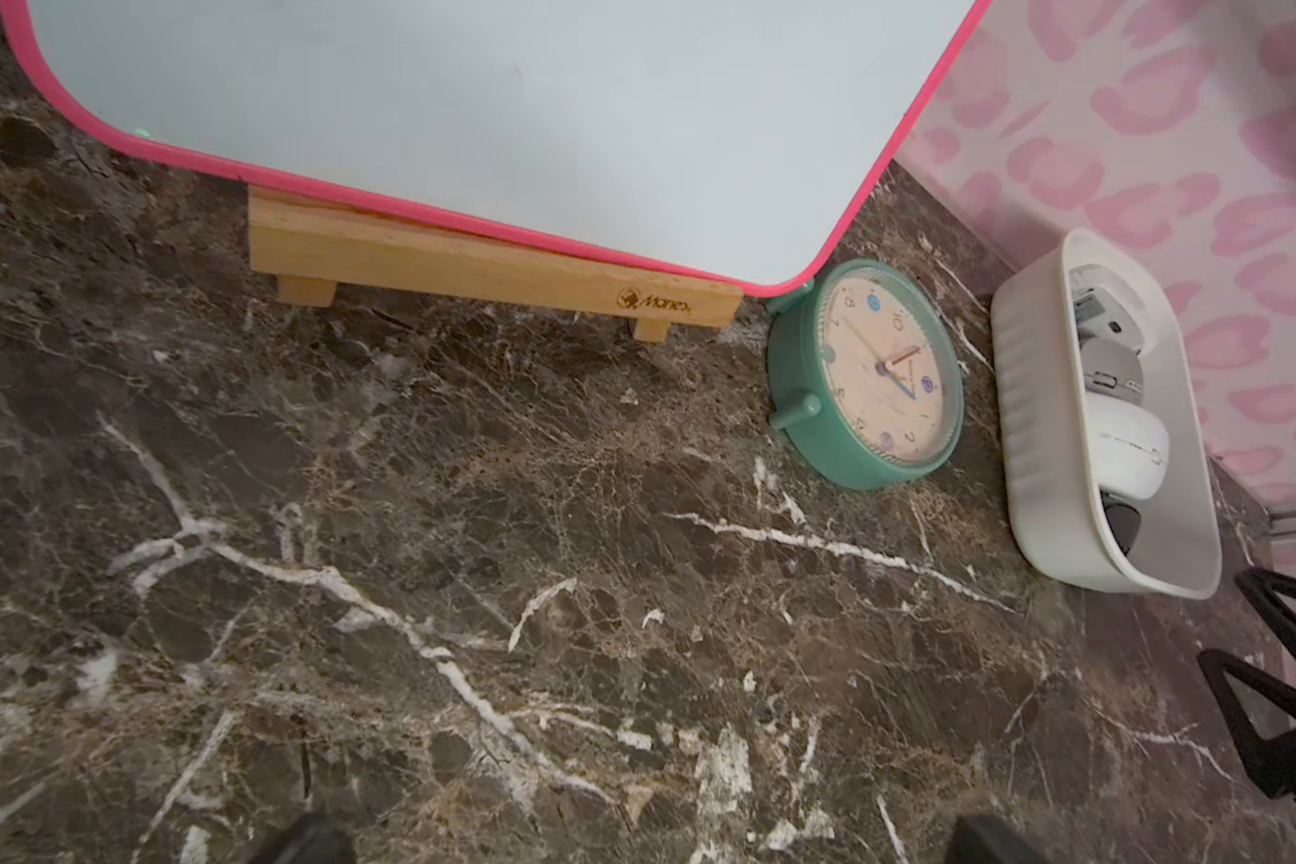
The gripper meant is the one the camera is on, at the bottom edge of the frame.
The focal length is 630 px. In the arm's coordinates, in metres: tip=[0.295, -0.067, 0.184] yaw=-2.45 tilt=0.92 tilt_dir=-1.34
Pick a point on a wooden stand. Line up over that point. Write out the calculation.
Wooden stand: at (321, 244)
Going straight down, the gripper lands at: (420, 769)
Error right in the picture ≈ -0.060 m
Error up in the picture ≈ 0.151 m
Picture right, in the arm's axes = (cos(yaw), sin(yaw)) = (cos(-2.45), sin(-2.45)) = (-0.770, -0.638)
Picture up, in the arm's axes = (-sin(yaw), cos(yaw)) = (0.638, -0.770)
Move = error right × picture right + error up × picture up = -0.060 × (-0.770, -0.638) + 0.151 × (0.638, -0.770) = (0.143, -0.078) m
Goal = tip + move = (0.295, -0.067) + (0.143, -0.078) = (0.438, -0.145) m
Distance to move = √(0.143² + (-0.078)²) = 0.163 m
Lined up before the move (within 0.02 m)? 0.163 ≥ 0.02, so no
